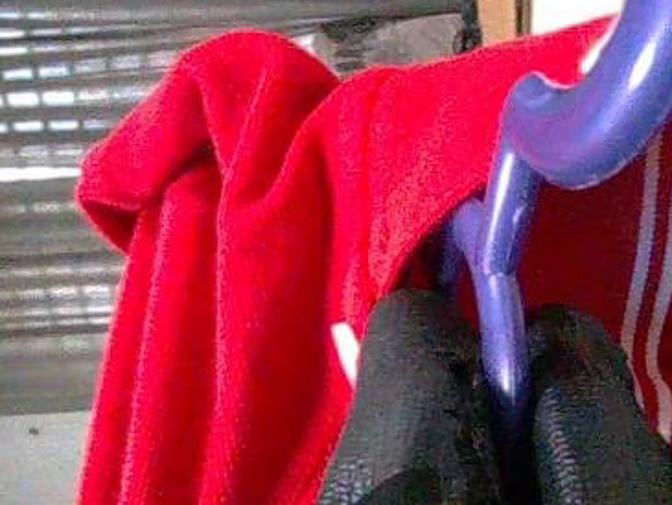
Find the depth of the surface at (x=365, y=351). (in centimeters)
=> 7.9
Find the depth of the surface at (x=525, y=428). (in centimeters)
=> 6.8
Find the depth of the surface at (x=516, y=387). (in centimeters)
=> 7.0
Find the depth of the surface at (x=372, y=113). (in centimeters)
=> 13.1
